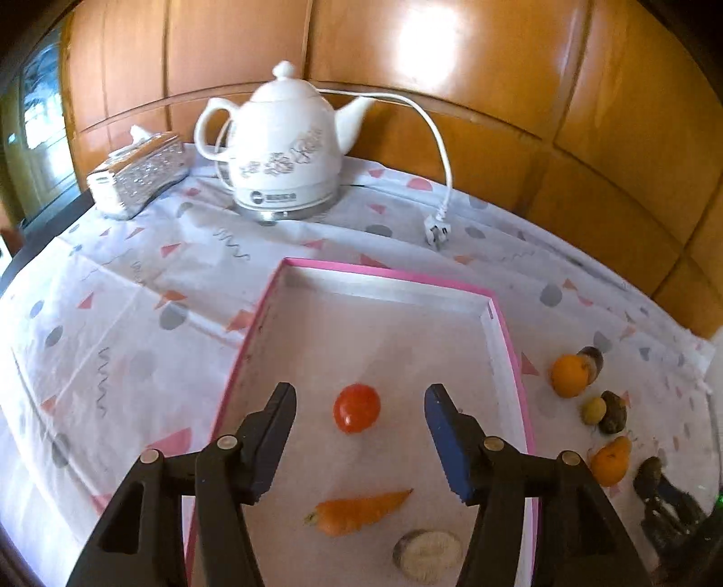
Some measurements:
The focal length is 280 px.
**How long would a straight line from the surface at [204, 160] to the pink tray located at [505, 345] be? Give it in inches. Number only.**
23.1

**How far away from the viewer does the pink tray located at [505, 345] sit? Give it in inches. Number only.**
7.6

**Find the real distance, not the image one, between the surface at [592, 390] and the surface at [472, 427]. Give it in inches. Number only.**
9.8

